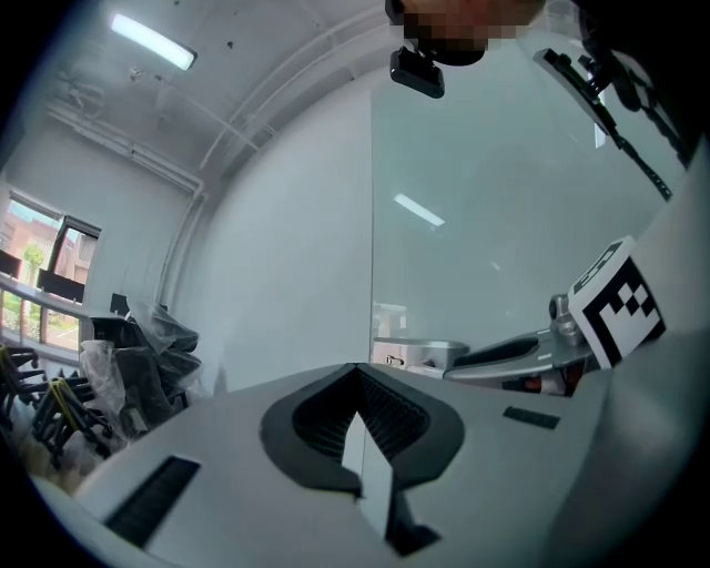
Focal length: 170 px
the point at (222, 308) depth (from camera) (centimetres) = 93
camera-to-point at (444, 211) distance (centimetres) = 30
sensor-to-point at (494, 229) distance (centimetres) = 23
